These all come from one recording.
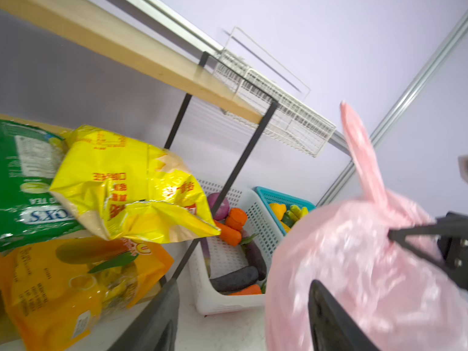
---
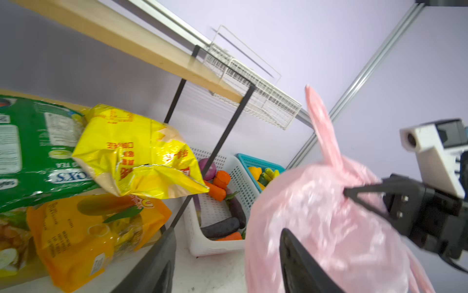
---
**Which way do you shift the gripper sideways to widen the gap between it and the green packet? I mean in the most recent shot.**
right

